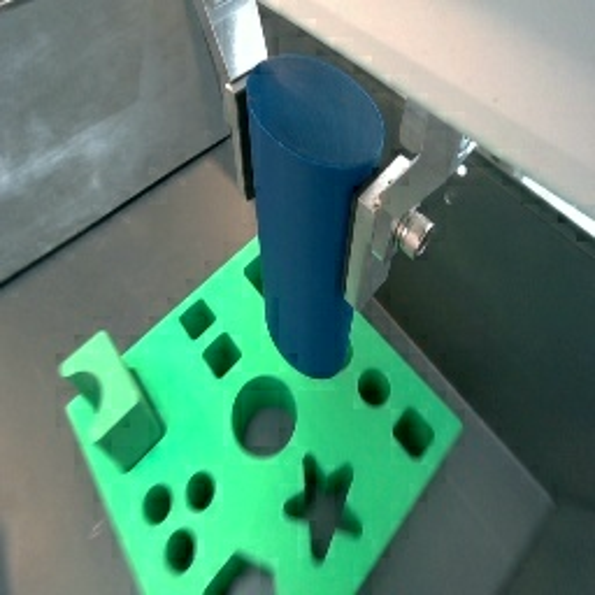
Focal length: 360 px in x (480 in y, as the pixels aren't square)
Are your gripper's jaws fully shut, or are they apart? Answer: They are apart, closed onto the sides of an object rather than fully shut.
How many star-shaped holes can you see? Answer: Just one
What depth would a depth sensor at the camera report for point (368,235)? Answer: 114mm
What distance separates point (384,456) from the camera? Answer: 274mm
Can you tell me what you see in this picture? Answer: My gripper is holding a dark blue oval cylinder above a green board with holes of various shapes, all on a grey surface with dark grey walls around it.
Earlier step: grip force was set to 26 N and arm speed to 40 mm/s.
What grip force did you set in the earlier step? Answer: 26 N
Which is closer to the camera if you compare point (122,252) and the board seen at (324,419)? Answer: the board seen at (324,419)
